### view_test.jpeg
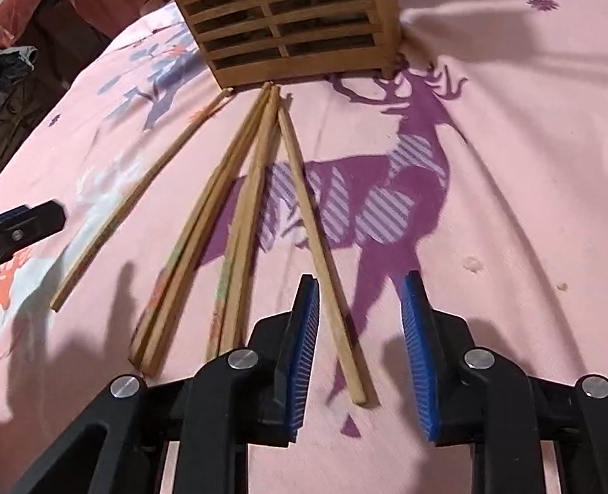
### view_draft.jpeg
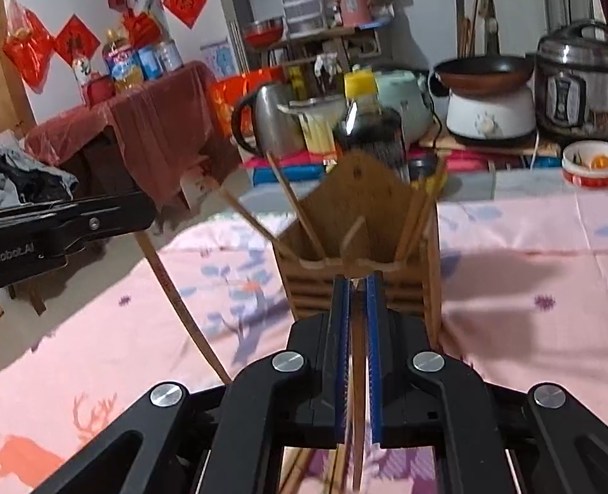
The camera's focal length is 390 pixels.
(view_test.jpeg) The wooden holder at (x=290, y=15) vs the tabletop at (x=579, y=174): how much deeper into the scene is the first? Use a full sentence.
The offset in depth of the wooden holder at (x=290, y=15) relative to the tabletop at (x=579, y=174) is 7.5 cm.
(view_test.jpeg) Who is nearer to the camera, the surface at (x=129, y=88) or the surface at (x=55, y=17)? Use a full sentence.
Of the surface at (x=129, y=88) and the surface at (x=55, y=17), nearest the camera position is the surface at (x=129, y=88).
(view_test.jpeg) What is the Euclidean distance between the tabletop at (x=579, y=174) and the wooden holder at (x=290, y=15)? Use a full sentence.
A string stretched from the tabletop at (x=579, y=174) to the wooden holder at (x=290, y=15) would measure 19.6 cm.
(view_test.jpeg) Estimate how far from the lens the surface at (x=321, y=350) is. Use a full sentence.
The surface at (x=321, y=350) appears at a camera distance of 15.5 cm.
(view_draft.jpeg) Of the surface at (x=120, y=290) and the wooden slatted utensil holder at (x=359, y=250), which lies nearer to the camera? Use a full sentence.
Between the surface at (x=120, y=290) and the wooden slatted utensil holder at (x=359, y=250), the one more in the foreground is the wooden slatted utensil holder at (x=359, y=250).
